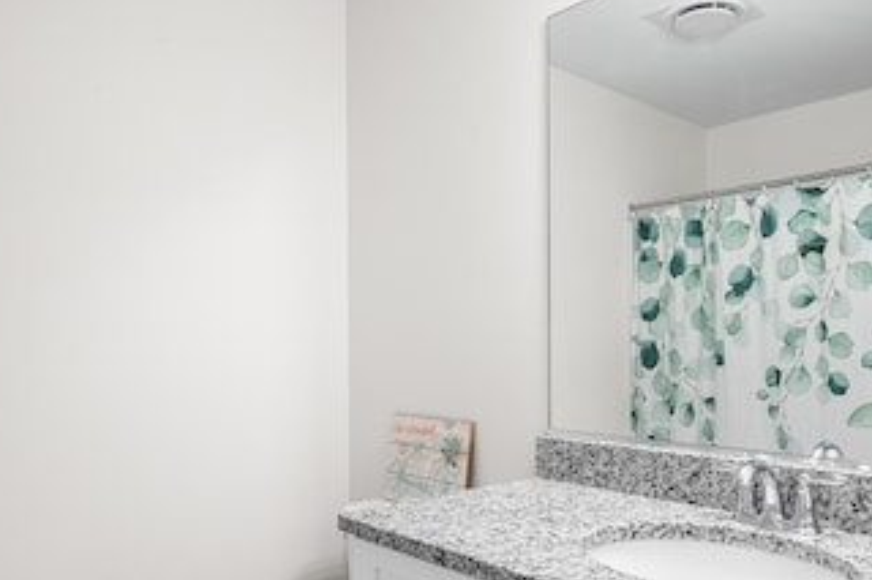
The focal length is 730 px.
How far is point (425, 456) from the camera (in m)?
2.047
